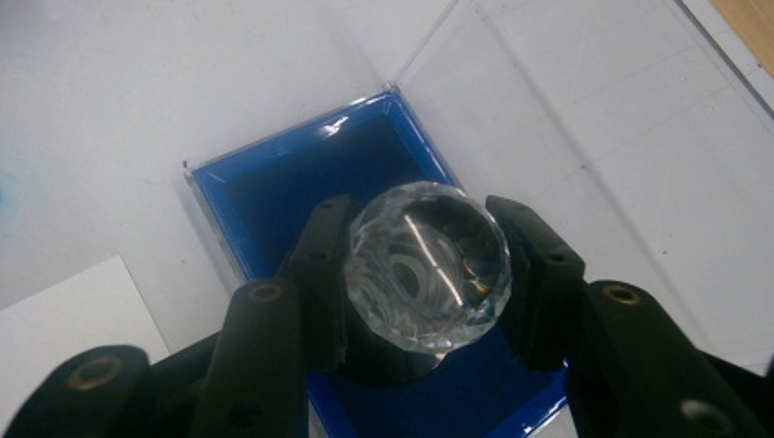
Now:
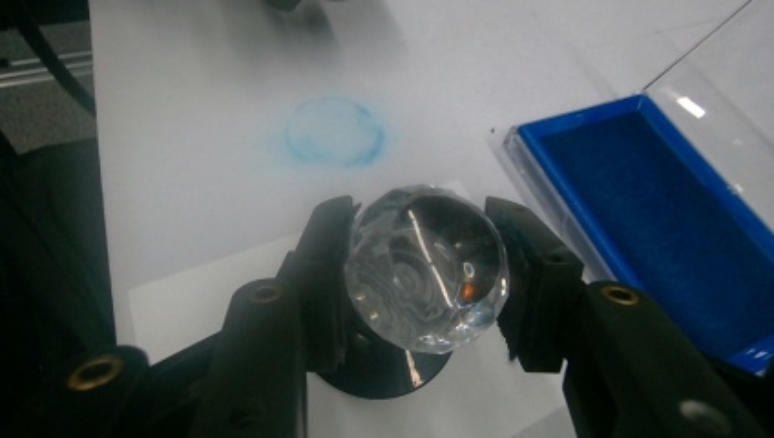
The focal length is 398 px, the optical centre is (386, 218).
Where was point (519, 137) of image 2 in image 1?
[198, 185]
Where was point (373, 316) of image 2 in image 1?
moved
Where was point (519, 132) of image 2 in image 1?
[196, 177]
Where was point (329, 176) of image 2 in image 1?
out of view
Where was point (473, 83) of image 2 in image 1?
[167, 84]
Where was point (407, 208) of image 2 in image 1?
moved
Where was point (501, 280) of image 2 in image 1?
moved
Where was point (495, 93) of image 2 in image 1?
[199, 99]
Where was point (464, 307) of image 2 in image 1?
moved
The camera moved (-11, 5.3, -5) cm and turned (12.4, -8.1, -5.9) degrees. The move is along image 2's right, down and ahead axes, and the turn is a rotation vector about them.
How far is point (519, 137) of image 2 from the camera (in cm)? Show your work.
Match in image 1: (198, 185)
Lens distortion: small
Corrected for the turn = (198, 185) rotated by (-12.4, 8.1, 5.9) degrees = (263, 256)
Parallax in x = 263 - 519 = -256 px
Pixels from centre = 263 - 386 = -123 px
Depth = (focal length * move right - pixels from centre * move ahead) / parallax = (398 * (-11) - (-123) * (-5)) / (-256) = (-4378 - 615) / (-256) = -4993 / (-256) = 19.5 cm
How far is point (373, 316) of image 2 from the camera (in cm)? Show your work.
Match in image 1: it moved, so can't triangulate
Estimated depth ≈ 8.3 cm
